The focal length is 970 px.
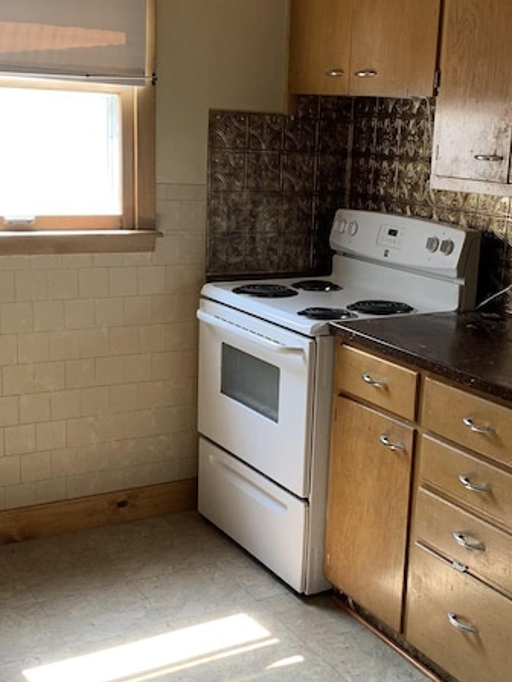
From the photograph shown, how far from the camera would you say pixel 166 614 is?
3129mm

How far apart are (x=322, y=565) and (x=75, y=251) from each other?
4.61 ft

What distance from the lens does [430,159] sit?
3488 millimetres

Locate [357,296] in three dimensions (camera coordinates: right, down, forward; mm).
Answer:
(375, -165, 3582)

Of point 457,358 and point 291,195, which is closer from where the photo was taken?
point 457,358

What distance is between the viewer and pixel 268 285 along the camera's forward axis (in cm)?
364

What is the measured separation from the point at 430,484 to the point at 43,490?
162cm

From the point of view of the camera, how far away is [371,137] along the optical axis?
385cm

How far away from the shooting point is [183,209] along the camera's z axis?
146 inches

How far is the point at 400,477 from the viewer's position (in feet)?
9.15

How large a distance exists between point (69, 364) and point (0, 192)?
656mm

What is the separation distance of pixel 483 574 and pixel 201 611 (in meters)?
1.04

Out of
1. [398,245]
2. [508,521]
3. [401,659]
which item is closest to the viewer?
[508,521]

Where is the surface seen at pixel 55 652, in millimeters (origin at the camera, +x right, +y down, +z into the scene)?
(-592, 924, 2909)

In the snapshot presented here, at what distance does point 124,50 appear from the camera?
3.46 m

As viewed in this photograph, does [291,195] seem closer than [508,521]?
No

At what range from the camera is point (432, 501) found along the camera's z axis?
105 inches

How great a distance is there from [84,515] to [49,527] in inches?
5.5

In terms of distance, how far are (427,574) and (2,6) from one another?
2.23m

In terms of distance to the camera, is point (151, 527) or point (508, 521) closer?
point (508, 521)

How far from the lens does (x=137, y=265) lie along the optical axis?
366 cm

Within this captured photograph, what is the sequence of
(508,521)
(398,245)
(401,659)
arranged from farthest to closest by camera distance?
(398,245)
(401,659)
(508,521)

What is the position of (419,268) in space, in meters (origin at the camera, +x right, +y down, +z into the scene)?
(0.57, -0.25, 3.38)
